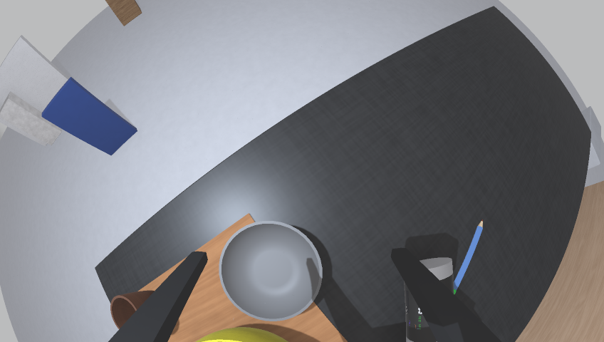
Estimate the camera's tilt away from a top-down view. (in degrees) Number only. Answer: 16
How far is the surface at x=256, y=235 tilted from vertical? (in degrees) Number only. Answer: 42
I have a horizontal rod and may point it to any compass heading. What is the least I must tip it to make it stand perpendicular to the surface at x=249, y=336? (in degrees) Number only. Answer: 3
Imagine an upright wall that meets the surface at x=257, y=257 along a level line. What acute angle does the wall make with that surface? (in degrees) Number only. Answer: 90
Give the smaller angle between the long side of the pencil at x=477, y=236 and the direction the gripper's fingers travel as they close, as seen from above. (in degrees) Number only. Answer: 56
